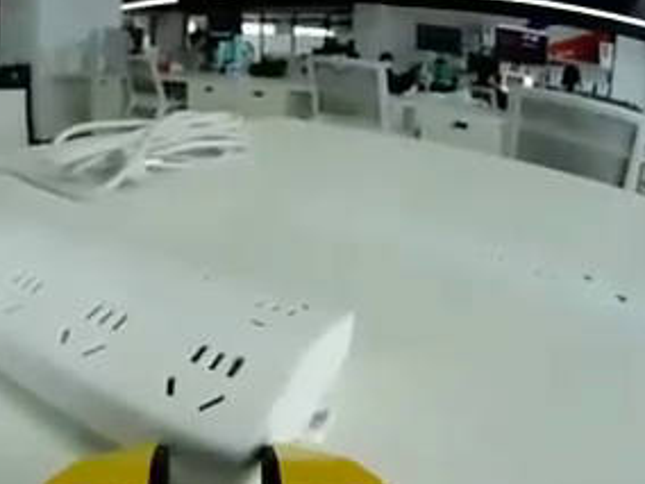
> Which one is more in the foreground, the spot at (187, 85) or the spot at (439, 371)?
the spot at (439, 371)
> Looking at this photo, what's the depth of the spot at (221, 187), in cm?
approx. 43.1 cm
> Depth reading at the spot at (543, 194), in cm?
approx. 58.6 cm
